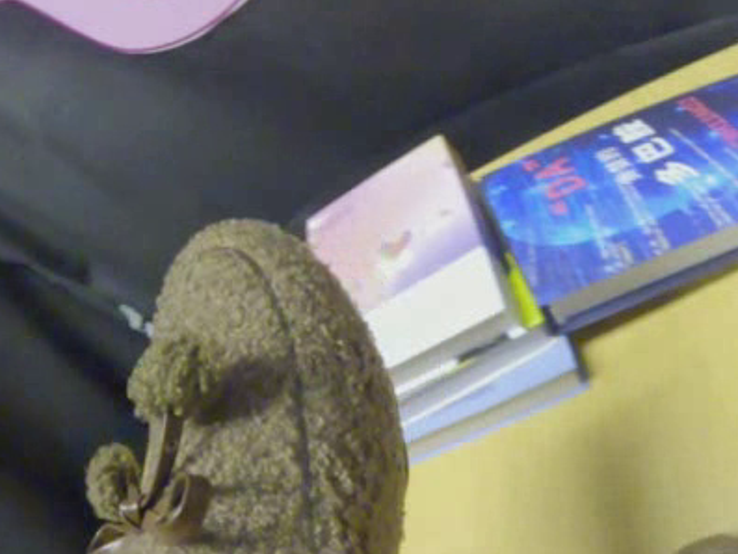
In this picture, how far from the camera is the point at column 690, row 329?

~373 mm

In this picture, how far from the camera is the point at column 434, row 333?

~382 mm

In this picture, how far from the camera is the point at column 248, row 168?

~816 mm

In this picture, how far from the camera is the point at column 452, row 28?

~674 mm

